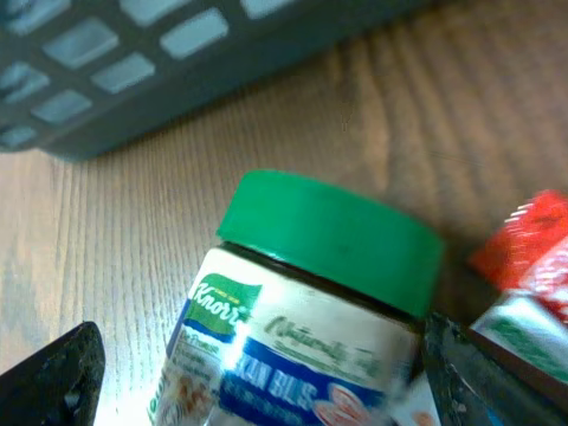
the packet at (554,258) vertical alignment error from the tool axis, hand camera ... 0.9 cm up
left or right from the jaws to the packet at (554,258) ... Right
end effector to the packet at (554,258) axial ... 3.0 cm
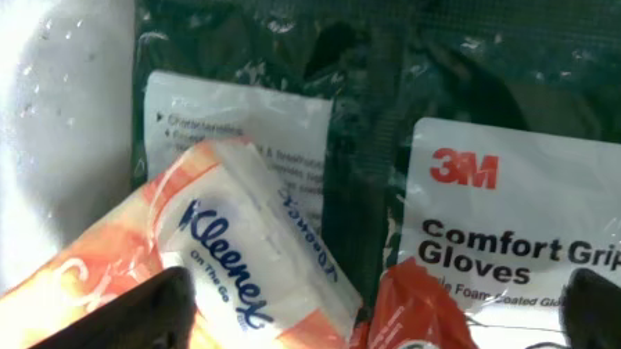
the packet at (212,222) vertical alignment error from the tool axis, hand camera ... 1.4 cm up
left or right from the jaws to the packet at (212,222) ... Left
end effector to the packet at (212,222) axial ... 0.5 cm
